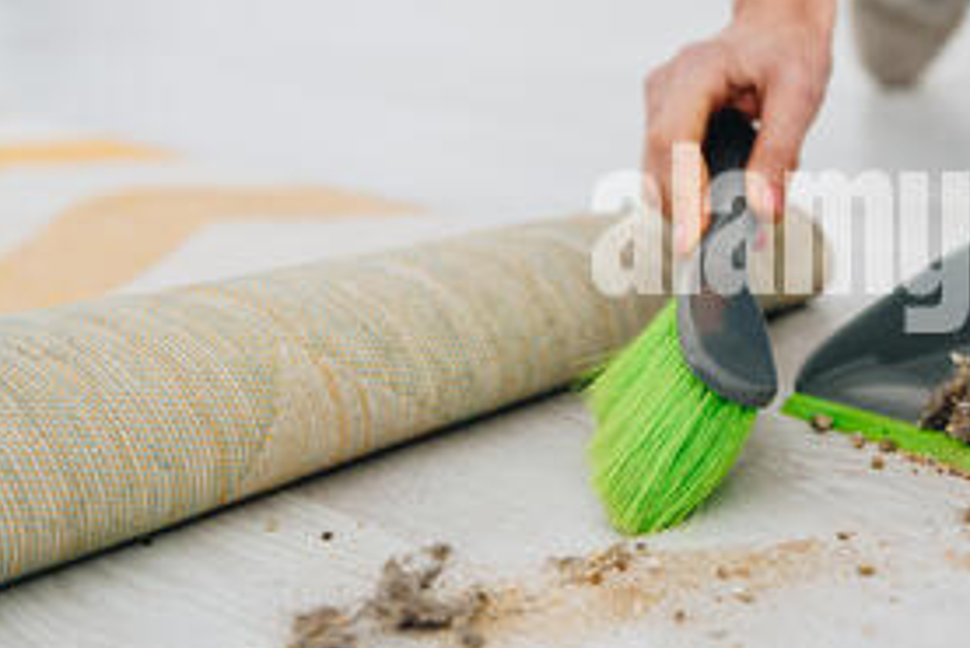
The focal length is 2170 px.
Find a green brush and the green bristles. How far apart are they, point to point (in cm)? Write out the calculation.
Green brush: at (688, 366), depth: about 75.4 cm
Green bristles: at (660, 432), depth: about 75.9 cm
Offset across the image: about 2.6 cm
Depth offset = 75.9 - 75.4 = 0.5 cm
Straight-line distance = sqrt(offset across the image^2 + depth offset^2) = sqrt(2.6^2 + 0.5^2) = 2.6 cm
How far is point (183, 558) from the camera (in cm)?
74.9
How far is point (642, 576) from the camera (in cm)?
73.3
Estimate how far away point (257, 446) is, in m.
0.772
